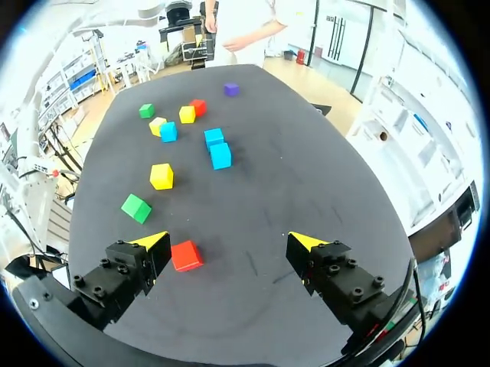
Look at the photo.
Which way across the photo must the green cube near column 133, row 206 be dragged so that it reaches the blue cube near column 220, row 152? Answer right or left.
right
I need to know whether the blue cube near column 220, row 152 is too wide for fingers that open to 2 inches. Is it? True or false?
False
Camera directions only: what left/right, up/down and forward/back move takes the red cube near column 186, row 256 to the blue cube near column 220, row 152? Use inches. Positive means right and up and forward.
[+1.3, +5.2, +3.7]
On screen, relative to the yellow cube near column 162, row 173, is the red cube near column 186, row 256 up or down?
down
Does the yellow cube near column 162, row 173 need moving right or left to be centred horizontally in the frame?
right
